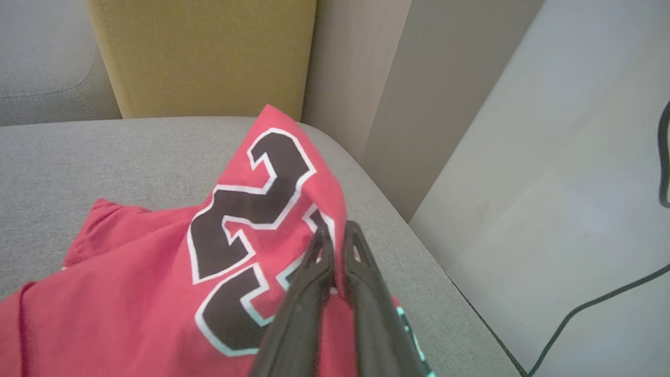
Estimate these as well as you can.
Measured in 3D, the distance from the spot at pixel (75,140) to the spot at pixel (605,30) is 25.2 in.
Of the pair the spot at pixel (403,278) and the spot at pixel (567,107), the one farther out is the spot at pixel (567,107).
In camera coordinates, the spot at pixel (497,23) has a depth of 13.5 in.
The range from the camera to the spot at pixel (605,30) is 12.4 in.
